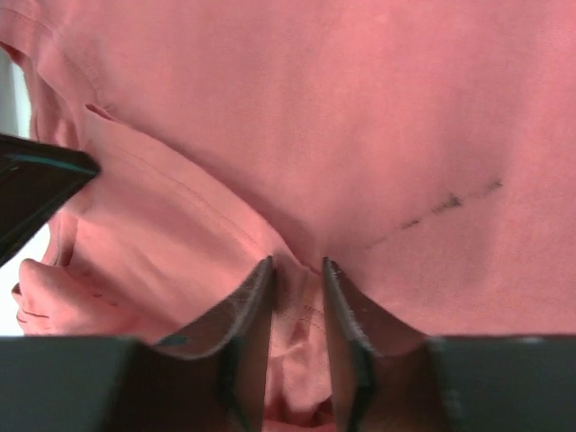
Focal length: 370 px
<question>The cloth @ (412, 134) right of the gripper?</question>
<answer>yes</answer>
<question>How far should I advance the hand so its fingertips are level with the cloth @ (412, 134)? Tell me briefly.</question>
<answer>Still 2.4 centimetres.</answer>
